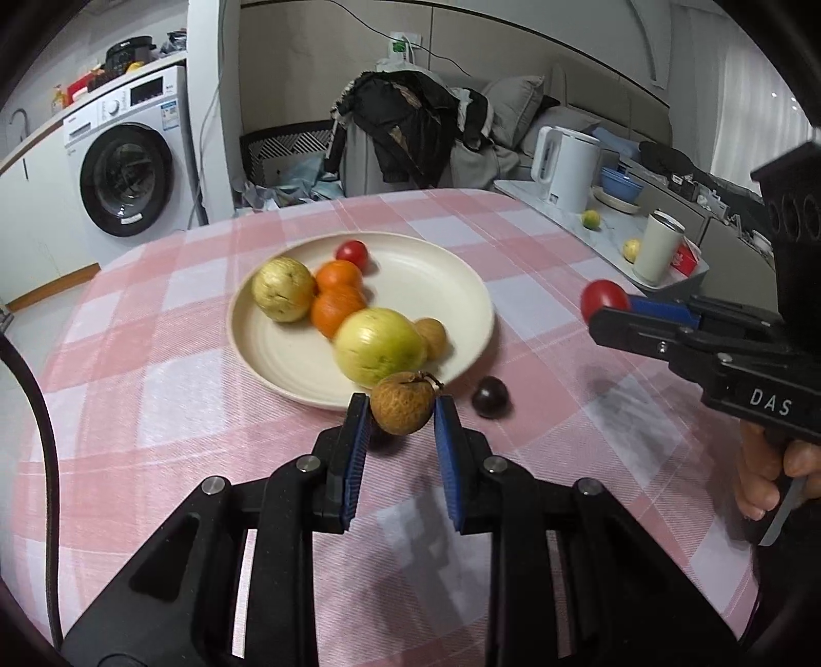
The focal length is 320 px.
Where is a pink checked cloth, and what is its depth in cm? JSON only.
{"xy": [154, 359], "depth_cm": 20.0}
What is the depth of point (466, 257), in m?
0.325
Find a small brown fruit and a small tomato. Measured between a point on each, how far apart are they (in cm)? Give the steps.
Small brown fruit: at (402, 403), depth ~ 11.1 cm
Small tomato: at (352, 253), depth ~ 27.1 cm
Offset in the image plane ~ 9.9 cm
Depth offset = 27.1 - 11.1 = 16.0 cm
Distance = sqrt(offset in the image plane**2 + depth offset**2) = sqrt(9.9**2 + 16.0**2) = 18.8 cm
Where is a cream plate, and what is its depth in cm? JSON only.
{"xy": [452, 288], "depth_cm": 26.5}
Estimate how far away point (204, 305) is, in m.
0.252
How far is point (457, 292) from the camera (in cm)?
25.9
